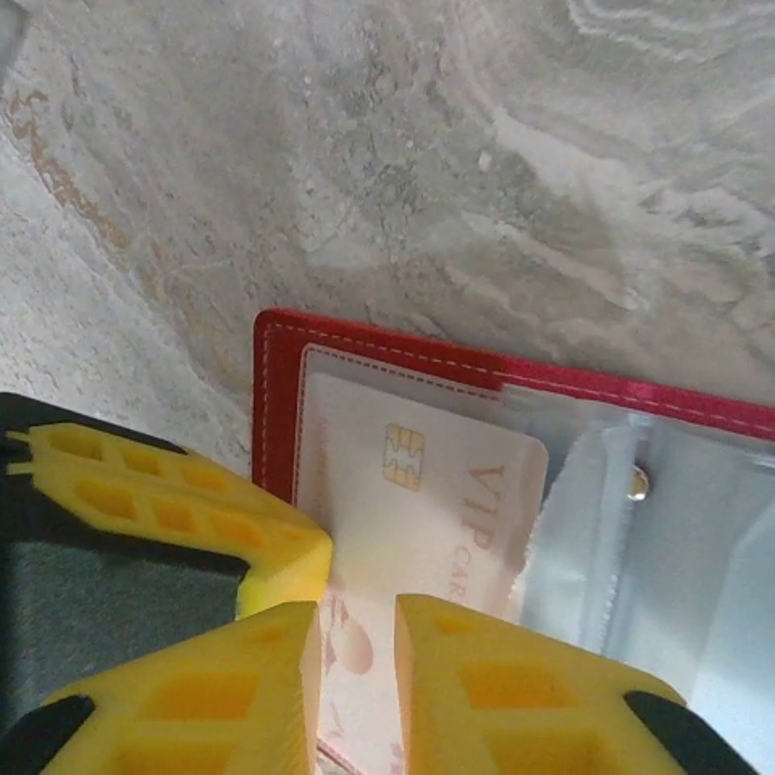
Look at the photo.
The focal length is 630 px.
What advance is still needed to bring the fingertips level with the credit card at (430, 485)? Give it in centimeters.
around 2.9 centimeters
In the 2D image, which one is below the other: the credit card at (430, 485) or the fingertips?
the fingertips
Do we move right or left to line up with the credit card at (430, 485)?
right
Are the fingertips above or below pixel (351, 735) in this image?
above
